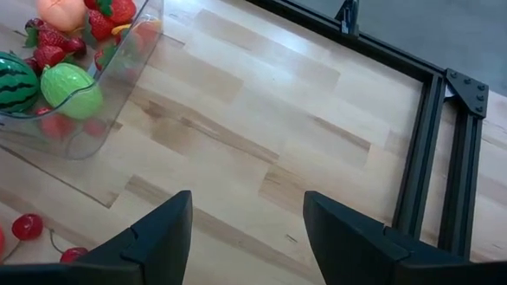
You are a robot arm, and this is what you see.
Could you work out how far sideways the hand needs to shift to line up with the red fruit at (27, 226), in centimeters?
19.4cm left
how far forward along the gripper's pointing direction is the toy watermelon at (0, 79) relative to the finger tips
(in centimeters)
17.7cm
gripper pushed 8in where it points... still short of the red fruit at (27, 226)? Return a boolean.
false
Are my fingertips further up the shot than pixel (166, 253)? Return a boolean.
true
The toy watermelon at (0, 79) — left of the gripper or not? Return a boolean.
true
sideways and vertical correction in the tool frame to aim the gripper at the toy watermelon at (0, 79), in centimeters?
22.8cm left; 3.0cm up
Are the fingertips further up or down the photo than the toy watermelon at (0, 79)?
down
